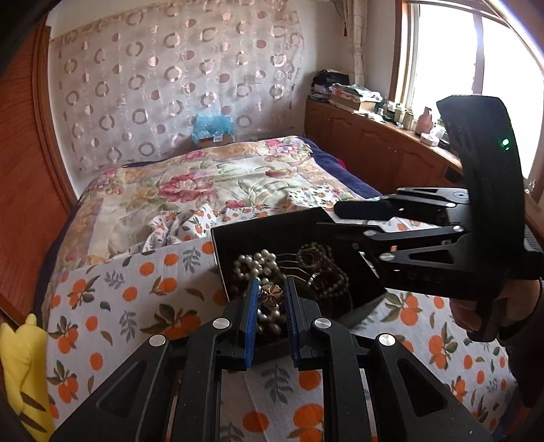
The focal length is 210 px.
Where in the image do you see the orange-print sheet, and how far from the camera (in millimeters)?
(136,299), 193 millimeters

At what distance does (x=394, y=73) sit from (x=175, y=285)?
209.6 centimetres

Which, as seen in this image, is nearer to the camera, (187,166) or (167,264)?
(167,264)

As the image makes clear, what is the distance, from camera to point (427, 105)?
1.17m

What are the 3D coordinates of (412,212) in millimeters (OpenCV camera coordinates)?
(119, -16, 147)

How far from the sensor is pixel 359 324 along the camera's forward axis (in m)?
0.19

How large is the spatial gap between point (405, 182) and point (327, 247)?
4.320 ft

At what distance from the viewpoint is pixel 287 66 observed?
1505 mm

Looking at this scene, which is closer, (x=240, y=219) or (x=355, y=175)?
(x=240, y=219)

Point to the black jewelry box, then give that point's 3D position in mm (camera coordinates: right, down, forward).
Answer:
[272, 235], at (1, 4, 228)

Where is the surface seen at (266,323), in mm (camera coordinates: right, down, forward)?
(-5, 78, 166)

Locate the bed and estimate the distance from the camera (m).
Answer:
(204, 180), 0.942 m

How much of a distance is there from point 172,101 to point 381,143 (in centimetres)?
170.7

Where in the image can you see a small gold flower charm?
(271,293)

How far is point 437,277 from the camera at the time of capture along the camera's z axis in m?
0.08

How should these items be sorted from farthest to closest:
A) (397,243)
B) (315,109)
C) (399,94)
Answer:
(315,109)
(399,94)
(397,243)

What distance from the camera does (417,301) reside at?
205mm

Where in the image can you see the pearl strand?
(253, 264)

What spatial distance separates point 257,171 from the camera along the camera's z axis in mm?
1016

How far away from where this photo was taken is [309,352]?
67 mm

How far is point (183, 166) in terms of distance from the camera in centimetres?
104.2

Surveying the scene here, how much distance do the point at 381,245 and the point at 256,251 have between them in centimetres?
14.6
